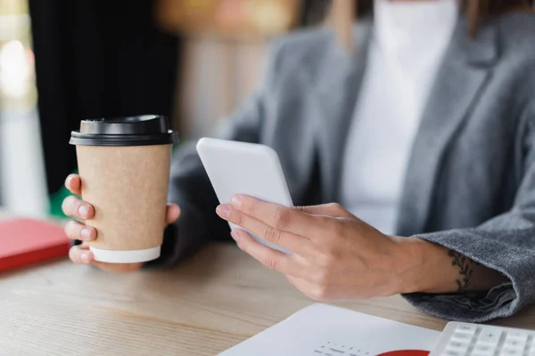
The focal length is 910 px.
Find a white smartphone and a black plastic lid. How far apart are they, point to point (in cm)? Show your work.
White smartphone: at (244, 173), depth ~ 72.5 cm
Black plastic lid: at (125, 132), depth ~ 74.1 cm
Offset across the image ~ 10.3 cm
Depth offset = 74.1 - 72.5 = 1.6 cm
Distance = sqrt(offset across the image**2 + depth offset**2) = sqrt(10.3**2 + 1.6**2) = 10.4 cm
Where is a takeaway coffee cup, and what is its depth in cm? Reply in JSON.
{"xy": [126, 184], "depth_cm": 75.7}
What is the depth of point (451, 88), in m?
1.106
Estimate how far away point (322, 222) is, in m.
0.710
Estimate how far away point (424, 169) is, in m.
1.106
